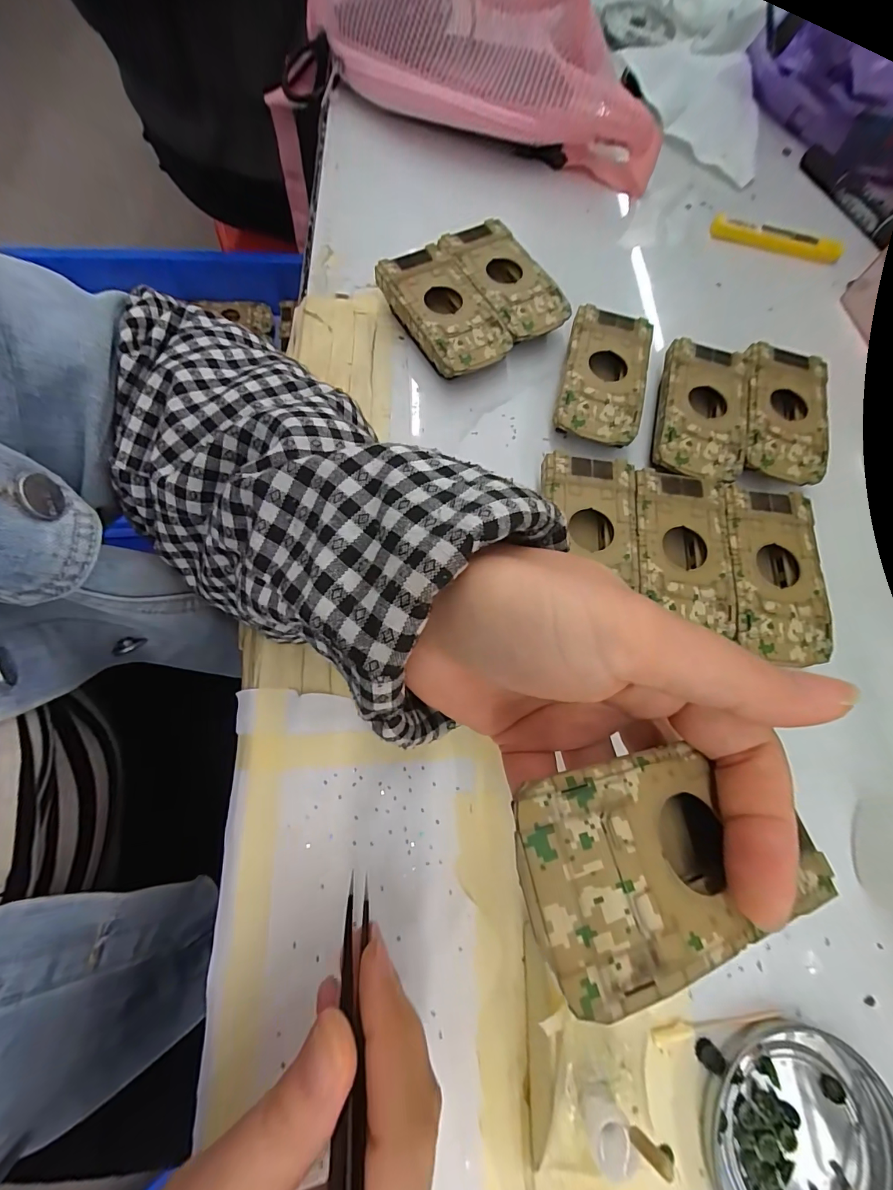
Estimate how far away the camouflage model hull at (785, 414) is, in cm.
26.6
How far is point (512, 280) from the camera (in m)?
0.28
